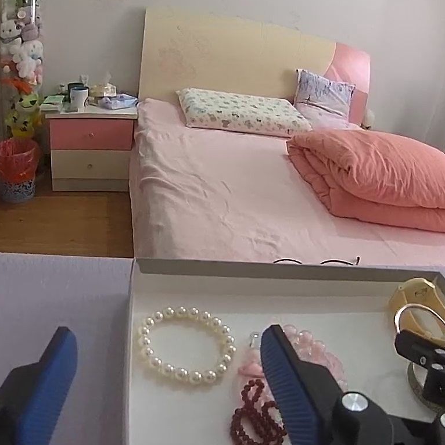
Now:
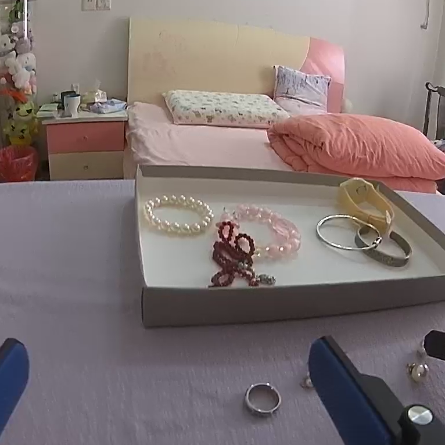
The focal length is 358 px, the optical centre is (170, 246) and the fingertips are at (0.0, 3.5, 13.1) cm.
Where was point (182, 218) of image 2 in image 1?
[191, 350]
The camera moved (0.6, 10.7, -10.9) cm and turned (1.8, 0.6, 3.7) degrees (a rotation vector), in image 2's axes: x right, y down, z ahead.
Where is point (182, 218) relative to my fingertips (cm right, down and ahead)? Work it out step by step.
Match in image 1: (191, 350)
Lens distortion: small
With the camera's turn undone = (191, 350) rotated by (-1.8, -0.6, -3.7) degrees = (195, 361)
Disparity in y = 361 − 218 = 143 px
Pixels from centre = 361 − 246 = 115 px
Depth = (focal length × move down − pixels from centre × move ahead) ÷ disparity = (358 × 10.7 − 115 × (-10.9)) ÷ 143 = (3830.6 − (-1253.5)) ÷ 143 = 5084.1 ÷ 143 = 35.6 cm
Right of the camera = (x − centre x) × depth ÷ focal length = (182 − 170) × 35.6 ÷ 358 = 1.2 cm
Down from the camera = (y − centre y) × depth ÷ focal length = (218 − 246) × 35.6 ÷ 358 = -2.8 cm
Offset = (right, down, depth) − fingertips = (1.2, -2.8, 35.6) − (0.0, 3.5, 13.1) = (1.2, -6.3, 22.5) cm
Is that point where the fingertips would close? no
